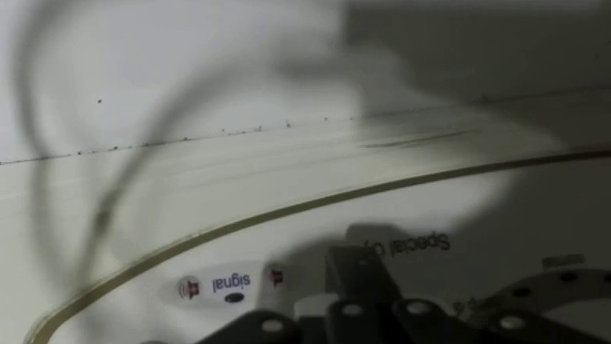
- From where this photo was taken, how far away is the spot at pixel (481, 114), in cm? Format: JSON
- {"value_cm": 22.4}
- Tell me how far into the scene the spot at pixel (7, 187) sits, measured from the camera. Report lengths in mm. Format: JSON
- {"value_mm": 195}
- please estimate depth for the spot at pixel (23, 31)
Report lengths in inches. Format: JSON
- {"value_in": 6.7}
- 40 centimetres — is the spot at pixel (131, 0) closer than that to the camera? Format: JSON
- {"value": true}
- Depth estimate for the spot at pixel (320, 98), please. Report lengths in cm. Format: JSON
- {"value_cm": 20.8}
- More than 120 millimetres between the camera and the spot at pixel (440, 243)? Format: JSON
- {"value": true}
